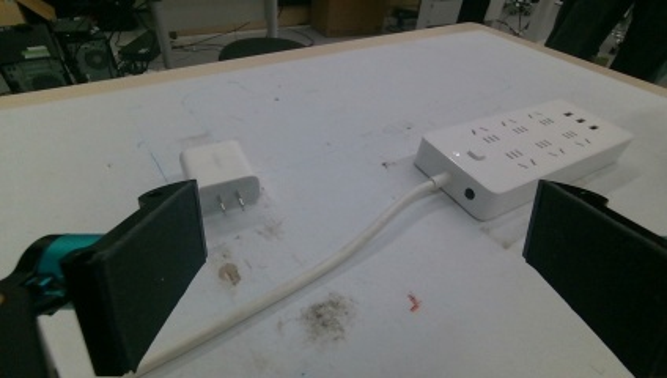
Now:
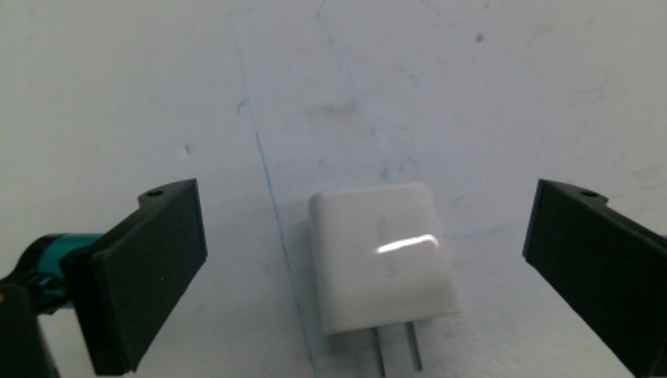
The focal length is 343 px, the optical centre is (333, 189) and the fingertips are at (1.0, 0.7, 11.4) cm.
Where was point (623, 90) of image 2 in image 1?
[355, 106]
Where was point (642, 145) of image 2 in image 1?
[364, 125]
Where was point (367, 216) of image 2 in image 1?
[207, 154]
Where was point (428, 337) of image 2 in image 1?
[254, 208]
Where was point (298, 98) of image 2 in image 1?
[173, 136]
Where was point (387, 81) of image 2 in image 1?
[225, 122]
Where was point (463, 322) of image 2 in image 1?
[273, 200]
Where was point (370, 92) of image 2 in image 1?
[216, 128]
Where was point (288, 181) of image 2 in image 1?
[171, 167]
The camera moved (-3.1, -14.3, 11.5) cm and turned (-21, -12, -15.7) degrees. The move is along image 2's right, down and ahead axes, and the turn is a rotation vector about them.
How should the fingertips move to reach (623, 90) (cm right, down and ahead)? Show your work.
Same point in image 1: (355, 106)
Lens distortion: small
Without the rotation = (355, 106) rotated by (21, 12, 15.7) degrees = (487, -31)
Disparity in x = 487 − 623 = -136 px
Pixels from centre = 487 − 333 = 154 px
Depth = (focal length × move right − pixels from centre × move ahead) ÷ disparity = (343 × (-3.1) − 154 × 11.5) ÷ (-136) = (-1063.3 − 1771) ÷ (-136) = -2834.3 ÷ (-136) = 20.8 cm
Right of the camera ≈ 17.8 cm
Down from the camera ≈ -6.1 cm
Offset = (right, down, depth) − fingertips = (17.8, -6.1, 20.8) − (1.0, 0.7, 11.4) = (16.8, -6.8, 9.4) cm
If I closed now, would that point be between the fingertips? no
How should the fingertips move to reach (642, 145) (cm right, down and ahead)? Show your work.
Same point in image 1: (364, 125)
Lens distortion: small
Without the rotation = (364, 125) rotated by (21, 12, 15.7) degrees = (489, -3)
Disparity in x = 489 − 642 = -153 px
Pixels from centre = 489 − 333 = 156 px
Depth = (focal length × move right − pixels from centre × move ahead) ÷ disparity = (343 × (-3.1) − 156 × 11.5) ÷ (-153) = (-1063.3 − 1794) ÷ (-153) = -2857.3 ÷ (-153) = 18.7 cm
Right of the camera ≈ 17.1 cm
Down from the camera ≈ -2.4 cm
Offset = (right, down, depth) − fingertips = (17.1, -2.4, 18.7) − (1.0, 0.7, 11.4) = (16.1, -3.1, 7.3) cm
If I closed now, would that point be between the fingertips? no
